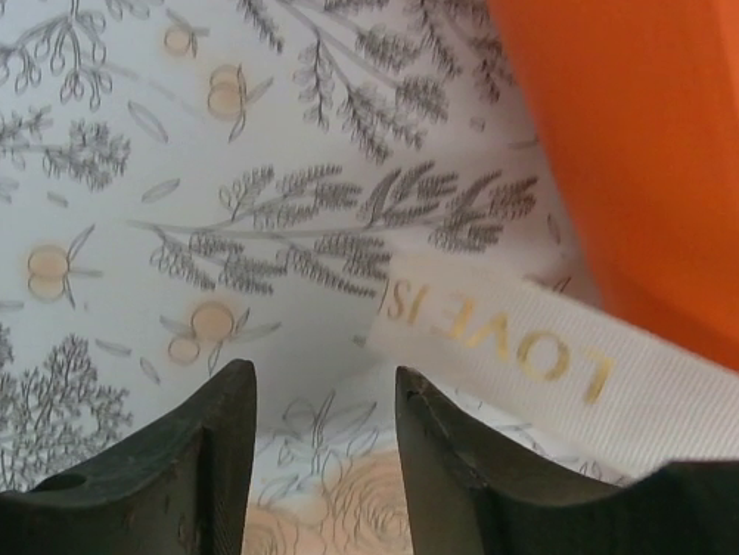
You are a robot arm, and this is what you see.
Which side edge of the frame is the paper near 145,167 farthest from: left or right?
right
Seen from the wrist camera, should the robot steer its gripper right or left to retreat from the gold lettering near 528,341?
left
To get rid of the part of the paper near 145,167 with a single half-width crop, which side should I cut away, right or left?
left
